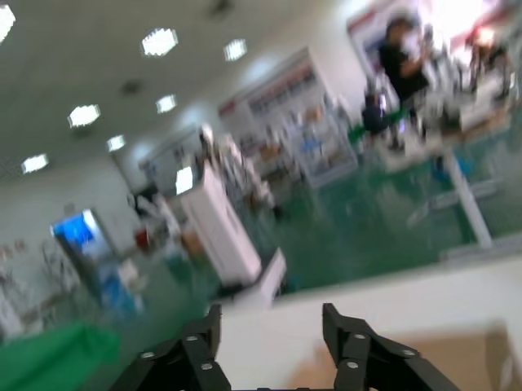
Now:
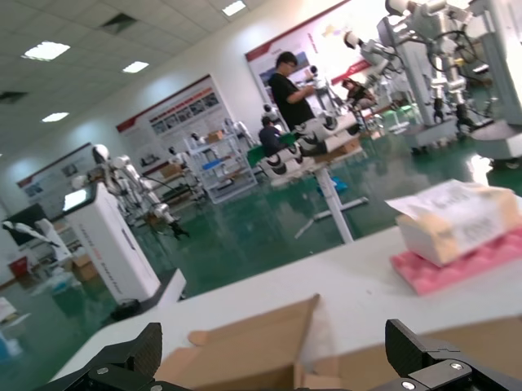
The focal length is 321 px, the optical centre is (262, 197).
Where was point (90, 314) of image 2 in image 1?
[197, 286]
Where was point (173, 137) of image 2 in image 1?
[271, 118]
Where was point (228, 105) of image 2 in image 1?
[327, 83]
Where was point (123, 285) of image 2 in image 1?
[227, 263]
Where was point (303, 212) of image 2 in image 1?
[409, 196]
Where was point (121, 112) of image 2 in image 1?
[222, 96]
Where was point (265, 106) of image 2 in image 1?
[368, 80]
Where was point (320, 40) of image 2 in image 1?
out of view
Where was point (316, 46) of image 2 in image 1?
[431, 1]
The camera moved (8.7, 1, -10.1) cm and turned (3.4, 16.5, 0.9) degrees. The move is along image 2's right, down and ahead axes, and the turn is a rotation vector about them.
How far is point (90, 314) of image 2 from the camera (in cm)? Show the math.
Match in image 1: (197, 286)
Lens distortion: small
Corrected for the turn = (197, 286) rotated by (-3.4, -16.5, -0.9) degrees = (91, 320)
Parallax in y = 320 - 314 = 6 px, too small to triangulate
Estimated depth: about 341.1 cm
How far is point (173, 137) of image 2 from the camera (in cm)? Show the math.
Match in image 1: (271, 118)
Lens distortion: small
Corrected for the turn = (271, 118) rotated by (-3.4, -16.5, -0.9) degrees = (176, 136)
Parallax in x = 176 - 173 = 3 px, too small to triangulate
Estimated depth: about 594.0 cm
